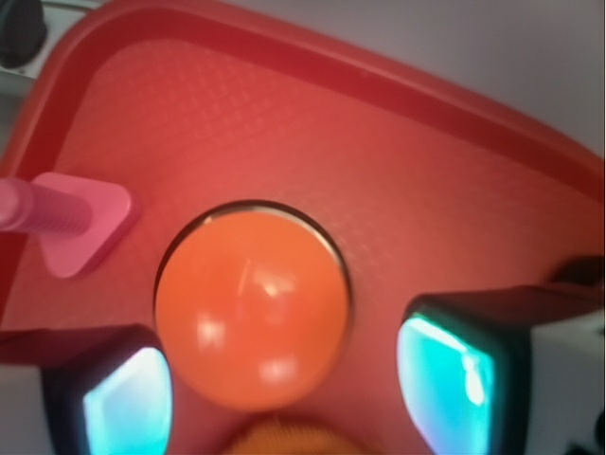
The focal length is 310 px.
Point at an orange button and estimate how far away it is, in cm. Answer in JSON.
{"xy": [253, 291], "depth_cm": 11.1}
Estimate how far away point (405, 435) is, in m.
0.142
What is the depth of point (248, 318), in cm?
11.0
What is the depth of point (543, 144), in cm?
15.3
